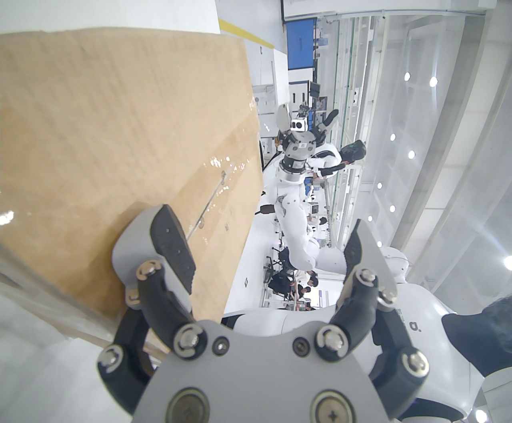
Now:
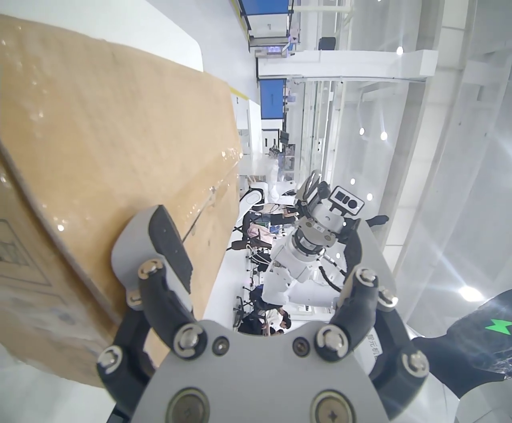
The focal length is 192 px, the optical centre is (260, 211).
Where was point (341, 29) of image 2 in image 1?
out of view
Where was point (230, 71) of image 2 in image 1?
[252, 16]
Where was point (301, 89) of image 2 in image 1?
[334, 29]
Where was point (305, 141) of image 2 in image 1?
[339, 92]
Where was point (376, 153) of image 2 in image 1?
[423, 103]
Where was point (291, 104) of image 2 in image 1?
[323, 48]
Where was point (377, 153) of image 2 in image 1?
[424, 102]
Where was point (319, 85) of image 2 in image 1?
[356, 22]
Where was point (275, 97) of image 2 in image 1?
[303, 41]
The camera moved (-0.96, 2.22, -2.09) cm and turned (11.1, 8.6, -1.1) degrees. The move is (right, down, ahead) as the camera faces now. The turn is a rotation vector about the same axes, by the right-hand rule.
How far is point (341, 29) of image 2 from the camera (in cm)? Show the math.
Match in image 1: out of view, so can't triangulate
Estimated depth ≈ 600.9 cm
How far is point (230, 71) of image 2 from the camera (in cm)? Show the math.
Match in image 1: (252, 16)
Lens distortion: too large to triangulate
Estimated depth ≈ 349.2 cm
